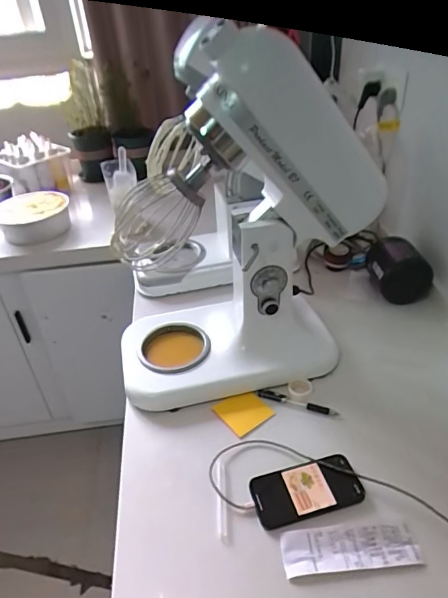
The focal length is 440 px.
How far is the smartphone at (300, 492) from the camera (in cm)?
61.1
